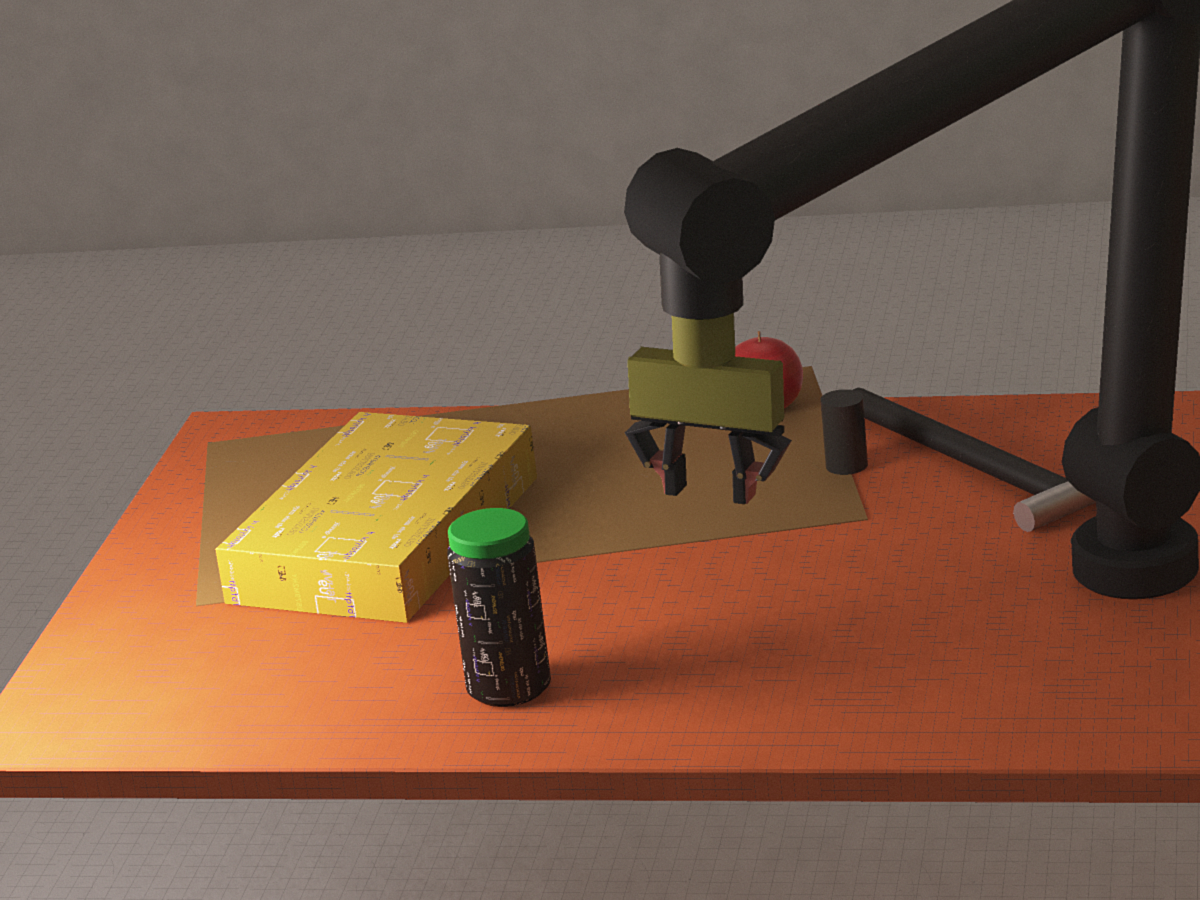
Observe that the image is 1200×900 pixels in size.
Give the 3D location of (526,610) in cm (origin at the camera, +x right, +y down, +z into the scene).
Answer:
(-5.8, 12.7, 250.8)

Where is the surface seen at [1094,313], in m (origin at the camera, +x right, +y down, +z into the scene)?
(0.744, -0.205, 4.779)

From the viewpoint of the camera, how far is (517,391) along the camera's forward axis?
4.736 meters

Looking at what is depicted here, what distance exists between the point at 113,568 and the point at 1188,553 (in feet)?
3.112

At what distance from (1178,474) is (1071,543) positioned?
11.5 cm

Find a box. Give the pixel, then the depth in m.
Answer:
(374,516), 2.753 m

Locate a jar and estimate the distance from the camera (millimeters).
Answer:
[498,607], 2496 millimeters

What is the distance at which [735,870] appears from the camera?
3.493 m

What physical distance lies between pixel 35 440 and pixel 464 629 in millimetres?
2359

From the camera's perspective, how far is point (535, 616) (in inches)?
99.14

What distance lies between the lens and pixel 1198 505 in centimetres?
273.5

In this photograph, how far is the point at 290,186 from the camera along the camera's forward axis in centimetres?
536.4

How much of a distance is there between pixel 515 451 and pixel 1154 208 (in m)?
0.666

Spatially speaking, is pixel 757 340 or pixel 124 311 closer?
pixel 757 340

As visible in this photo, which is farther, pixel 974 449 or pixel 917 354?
pixel 917 354

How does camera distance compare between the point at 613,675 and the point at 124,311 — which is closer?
the point at 613,675

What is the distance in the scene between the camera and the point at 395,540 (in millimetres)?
2707

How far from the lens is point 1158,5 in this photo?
7.897 ft

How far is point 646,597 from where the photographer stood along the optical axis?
2686 mm
